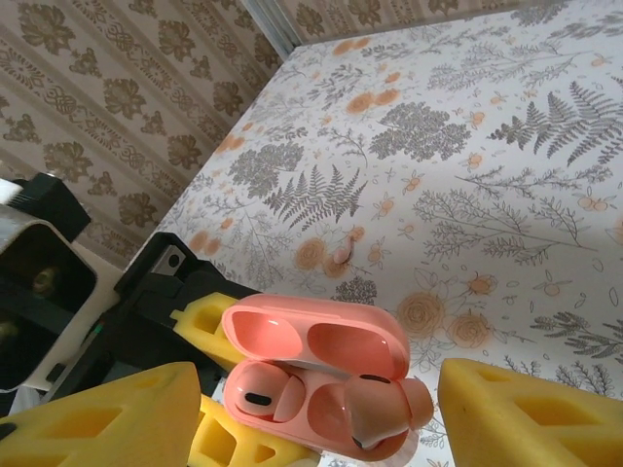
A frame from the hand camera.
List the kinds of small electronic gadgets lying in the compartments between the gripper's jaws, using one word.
Earbuds
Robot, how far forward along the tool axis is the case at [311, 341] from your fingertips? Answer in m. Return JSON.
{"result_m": 0.016}
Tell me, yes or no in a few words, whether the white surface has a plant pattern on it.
Yes, ferns and flowers.
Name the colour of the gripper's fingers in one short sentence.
The gripper's fingers are yellow.
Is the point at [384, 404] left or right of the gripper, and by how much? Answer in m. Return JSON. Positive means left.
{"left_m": -0.015}
